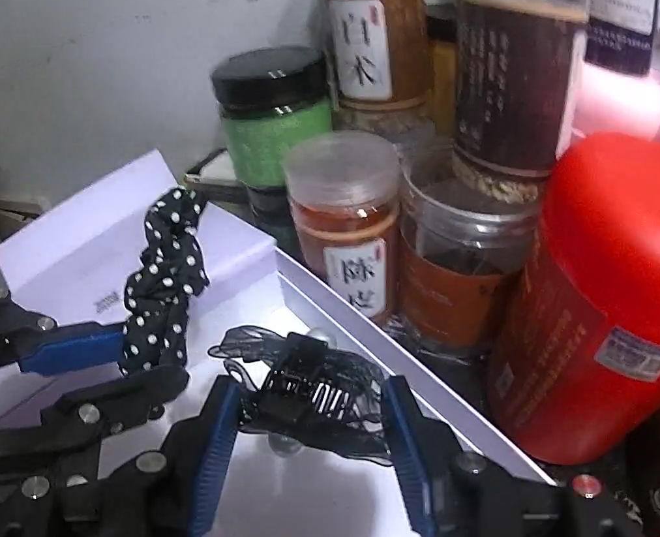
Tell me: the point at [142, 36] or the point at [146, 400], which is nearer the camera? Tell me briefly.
Should be the point at [146, 400].

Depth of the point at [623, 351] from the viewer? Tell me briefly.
Looks like 11.0 centimetres.

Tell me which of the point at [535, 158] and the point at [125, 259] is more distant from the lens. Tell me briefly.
The point at [125, 259] is the more distant one.

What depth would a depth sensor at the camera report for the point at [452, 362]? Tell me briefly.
24.1 centimetres, roughly.

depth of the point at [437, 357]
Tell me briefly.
About 24.5 centimetres.

